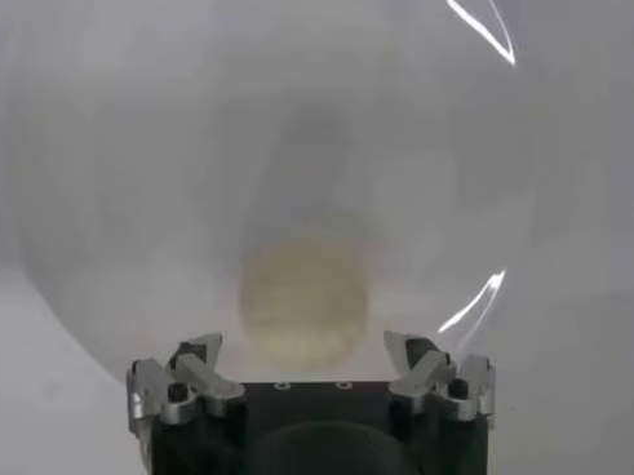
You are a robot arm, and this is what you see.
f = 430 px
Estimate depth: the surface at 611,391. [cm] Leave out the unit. 35.9
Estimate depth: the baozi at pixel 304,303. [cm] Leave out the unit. 26.9
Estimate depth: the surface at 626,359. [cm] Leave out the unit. 36.1
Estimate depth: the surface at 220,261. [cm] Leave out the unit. 25.2
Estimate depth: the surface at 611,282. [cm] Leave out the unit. 34.8
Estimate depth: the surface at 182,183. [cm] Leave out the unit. 24.2
